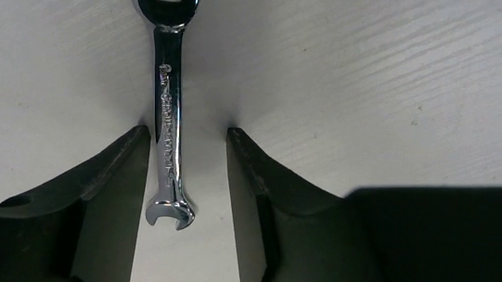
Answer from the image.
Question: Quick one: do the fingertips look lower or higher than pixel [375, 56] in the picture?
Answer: lower

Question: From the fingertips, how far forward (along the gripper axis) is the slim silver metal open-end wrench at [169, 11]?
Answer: ~0.9 centimetres

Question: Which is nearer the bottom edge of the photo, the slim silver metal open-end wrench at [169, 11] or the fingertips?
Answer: the fingertips

